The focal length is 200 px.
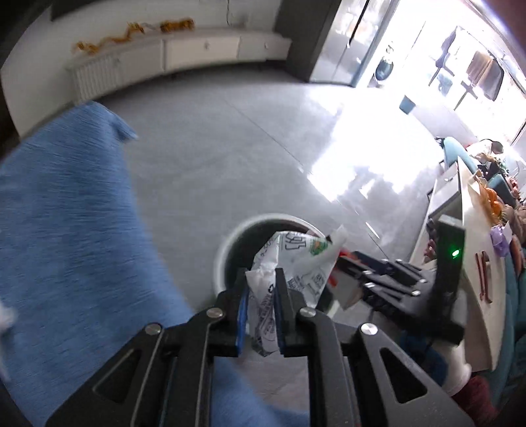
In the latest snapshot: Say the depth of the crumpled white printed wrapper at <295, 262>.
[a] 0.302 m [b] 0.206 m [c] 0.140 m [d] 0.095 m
c
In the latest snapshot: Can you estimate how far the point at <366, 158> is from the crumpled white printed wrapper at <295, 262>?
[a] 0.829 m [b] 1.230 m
b
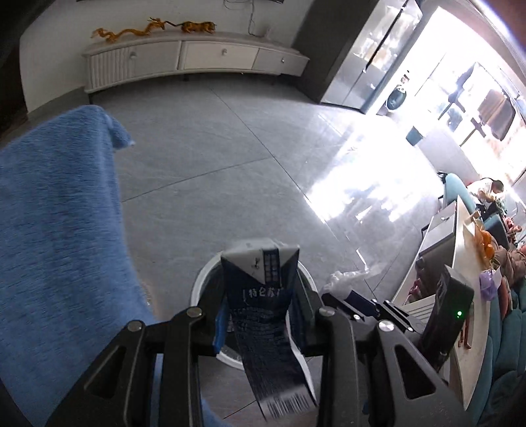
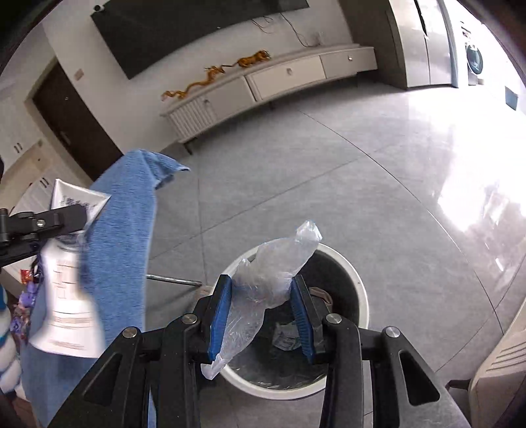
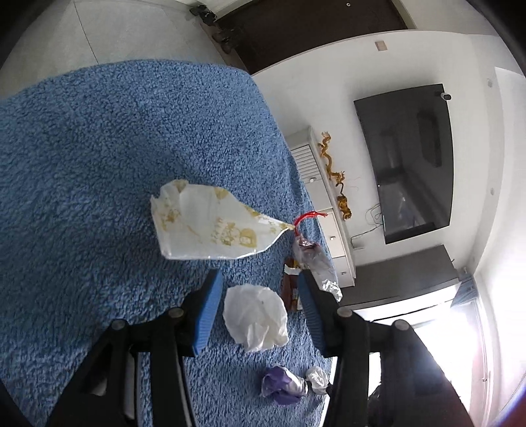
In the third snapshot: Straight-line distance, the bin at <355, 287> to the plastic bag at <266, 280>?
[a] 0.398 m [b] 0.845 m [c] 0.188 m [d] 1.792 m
c
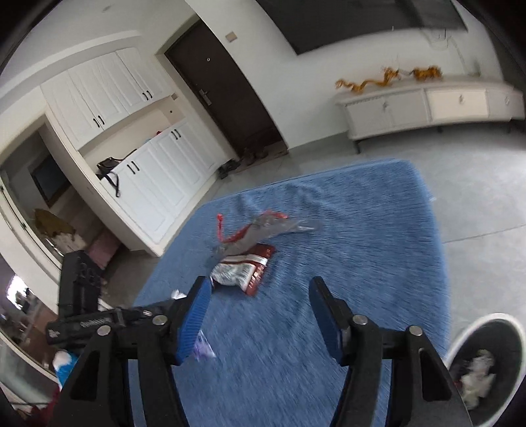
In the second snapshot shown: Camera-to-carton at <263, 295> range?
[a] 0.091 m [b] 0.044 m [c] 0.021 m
a
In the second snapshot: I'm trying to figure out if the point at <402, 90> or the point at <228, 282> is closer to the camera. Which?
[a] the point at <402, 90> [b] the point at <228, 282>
b
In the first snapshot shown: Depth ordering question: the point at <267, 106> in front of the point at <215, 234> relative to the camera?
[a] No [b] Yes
a
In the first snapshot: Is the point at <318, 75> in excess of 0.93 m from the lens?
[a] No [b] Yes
b
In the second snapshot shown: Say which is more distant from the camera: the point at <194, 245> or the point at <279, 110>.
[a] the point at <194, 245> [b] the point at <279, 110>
b
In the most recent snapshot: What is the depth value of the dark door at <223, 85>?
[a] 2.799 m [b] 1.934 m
b
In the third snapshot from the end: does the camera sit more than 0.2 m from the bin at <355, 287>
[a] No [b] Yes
b
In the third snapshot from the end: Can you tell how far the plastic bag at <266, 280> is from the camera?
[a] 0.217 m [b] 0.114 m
b
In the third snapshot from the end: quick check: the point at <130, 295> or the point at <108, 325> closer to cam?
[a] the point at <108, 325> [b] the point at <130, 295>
a
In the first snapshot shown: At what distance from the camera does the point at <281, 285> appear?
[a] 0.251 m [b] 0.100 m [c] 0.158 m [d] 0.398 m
b
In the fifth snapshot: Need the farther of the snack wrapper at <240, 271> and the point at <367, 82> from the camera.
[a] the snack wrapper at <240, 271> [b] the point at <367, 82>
b
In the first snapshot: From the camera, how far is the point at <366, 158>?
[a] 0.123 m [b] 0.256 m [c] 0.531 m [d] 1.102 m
d
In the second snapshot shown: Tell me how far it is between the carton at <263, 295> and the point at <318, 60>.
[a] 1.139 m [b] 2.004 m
b
